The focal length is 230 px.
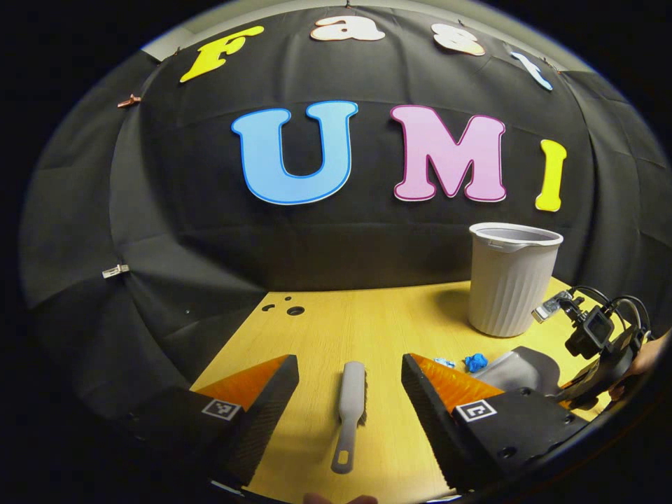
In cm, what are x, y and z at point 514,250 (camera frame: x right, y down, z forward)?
(30.2, -0.5, 29.1)

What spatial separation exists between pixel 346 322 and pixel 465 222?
0.43m

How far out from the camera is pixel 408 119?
43.0cm

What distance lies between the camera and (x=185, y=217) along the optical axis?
21.67 inches

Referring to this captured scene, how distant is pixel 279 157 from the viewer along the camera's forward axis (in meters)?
0.48

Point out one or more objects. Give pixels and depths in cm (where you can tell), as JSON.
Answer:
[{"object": "ribbed white garbage bin", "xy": [511, 279], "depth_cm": 31.8}, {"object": "dustpan", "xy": [520, 369]}, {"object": "dark blue wad", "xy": [476, 361], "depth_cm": 30.6}, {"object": "yellow wooden desktop", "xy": [358, 329], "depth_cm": 48.8}, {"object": "broom", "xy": [349, 413], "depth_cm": 22.6}]

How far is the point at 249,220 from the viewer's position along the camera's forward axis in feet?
1.80

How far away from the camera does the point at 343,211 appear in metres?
0.54

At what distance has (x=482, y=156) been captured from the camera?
44.3 cm

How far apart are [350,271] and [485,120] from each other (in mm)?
623

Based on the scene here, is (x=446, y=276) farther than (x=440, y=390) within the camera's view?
Yes

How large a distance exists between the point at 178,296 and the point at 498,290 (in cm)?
85.5

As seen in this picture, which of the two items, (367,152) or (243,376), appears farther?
(367,152)

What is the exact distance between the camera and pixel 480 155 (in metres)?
0.44

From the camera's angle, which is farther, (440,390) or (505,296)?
(505,296)

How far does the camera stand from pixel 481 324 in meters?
0.39

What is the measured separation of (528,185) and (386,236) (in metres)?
0.49

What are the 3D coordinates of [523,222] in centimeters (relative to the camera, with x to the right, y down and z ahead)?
(57.4, -10.8, 50.3)
